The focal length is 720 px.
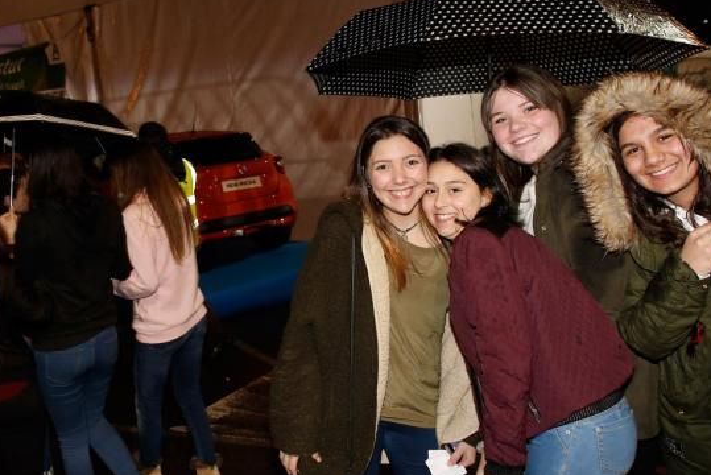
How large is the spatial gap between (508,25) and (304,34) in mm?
7555

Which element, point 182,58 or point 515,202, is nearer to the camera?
point 515,202

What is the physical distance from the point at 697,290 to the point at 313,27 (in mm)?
8440

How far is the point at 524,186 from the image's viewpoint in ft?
9.39

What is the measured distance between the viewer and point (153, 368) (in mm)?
3764

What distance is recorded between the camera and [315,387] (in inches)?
98.6

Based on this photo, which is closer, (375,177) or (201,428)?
(375,177)

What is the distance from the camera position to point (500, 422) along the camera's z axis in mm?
2156

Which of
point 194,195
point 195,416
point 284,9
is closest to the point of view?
point 195,416

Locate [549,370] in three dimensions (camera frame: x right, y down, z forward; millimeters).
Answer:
(547, 381, 2186)

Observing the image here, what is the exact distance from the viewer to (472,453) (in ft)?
8.81

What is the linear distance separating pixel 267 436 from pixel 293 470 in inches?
102

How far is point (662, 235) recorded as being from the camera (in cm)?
237

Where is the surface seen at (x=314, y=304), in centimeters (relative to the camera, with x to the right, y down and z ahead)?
(-14, 23, 247)

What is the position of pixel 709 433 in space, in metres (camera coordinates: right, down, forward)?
(1.04, 0.58, 2.34)

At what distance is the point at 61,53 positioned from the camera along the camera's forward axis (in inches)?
472

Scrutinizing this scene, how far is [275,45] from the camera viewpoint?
33.7 feet

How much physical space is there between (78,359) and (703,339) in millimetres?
2600

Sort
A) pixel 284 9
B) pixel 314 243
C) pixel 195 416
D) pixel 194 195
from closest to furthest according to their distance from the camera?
pixel 314 243 → pixel 195 416 → pixel 194 195 → pixel 284 9

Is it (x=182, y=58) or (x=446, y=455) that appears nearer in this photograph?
(x=446, y=455)

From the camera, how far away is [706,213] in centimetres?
233

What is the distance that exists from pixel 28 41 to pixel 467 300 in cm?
1242

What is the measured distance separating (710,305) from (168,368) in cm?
262
